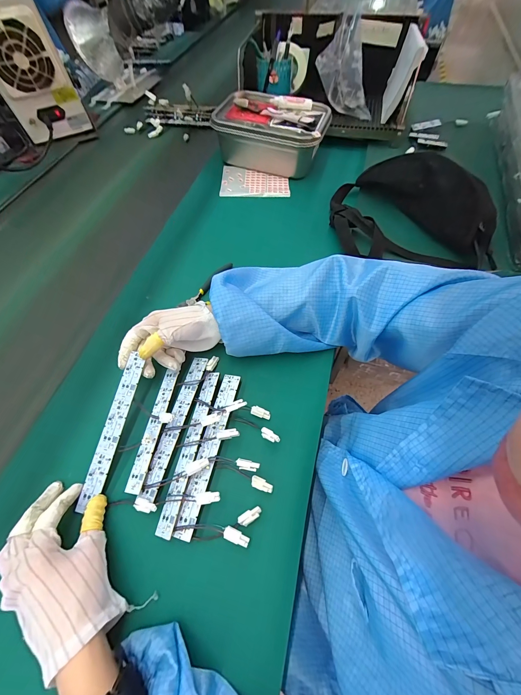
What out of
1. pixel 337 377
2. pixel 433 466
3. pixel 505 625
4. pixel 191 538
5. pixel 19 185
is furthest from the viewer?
pixel 337 377

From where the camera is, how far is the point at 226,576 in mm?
283

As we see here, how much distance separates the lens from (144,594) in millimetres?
275

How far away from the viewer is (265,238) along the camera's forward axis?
808mm

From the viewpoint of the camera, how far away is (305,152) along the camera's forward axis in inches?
22.97

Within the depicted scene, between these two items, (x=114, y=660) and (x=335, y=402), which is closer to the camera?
(x=114, y=660)

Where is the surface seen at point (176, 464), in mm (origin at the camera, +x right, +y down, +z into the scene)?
(-102, 141, 330)

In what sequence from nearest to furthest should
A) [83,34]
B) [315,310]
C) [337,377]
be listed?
[315,310]
[83,34]
[337,377]

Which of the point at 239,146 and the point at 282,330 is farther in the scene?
the point at 239,146

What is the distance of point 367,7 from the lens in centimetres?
98.4

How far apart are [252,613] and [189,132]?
0.98 metres

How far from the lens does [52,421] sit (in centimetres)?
46.7

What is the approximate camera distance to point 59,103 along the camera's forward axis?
67.0cm

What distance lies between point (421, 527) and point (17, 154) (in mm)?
1092

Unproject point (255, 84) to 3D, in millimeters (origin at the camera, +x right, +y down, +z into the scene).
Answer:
(-12, -643, 669)

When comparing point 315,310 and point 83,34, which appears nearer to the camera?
point 315,310

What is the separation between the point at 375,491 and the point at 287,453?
13.1 centimetres

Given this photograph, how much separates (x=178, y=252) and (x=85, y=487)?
733mm

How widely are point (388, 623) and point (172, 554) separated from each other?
21.0 centimetres

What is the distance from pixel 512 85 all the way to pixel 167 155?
899 millimetres

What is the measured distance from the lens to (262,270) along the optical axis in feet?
1.44

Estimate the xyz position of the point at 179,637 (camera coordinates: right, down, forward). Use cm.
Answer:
(-7.3, 26.2, 24.7)

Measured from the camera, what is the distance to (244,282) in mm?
411
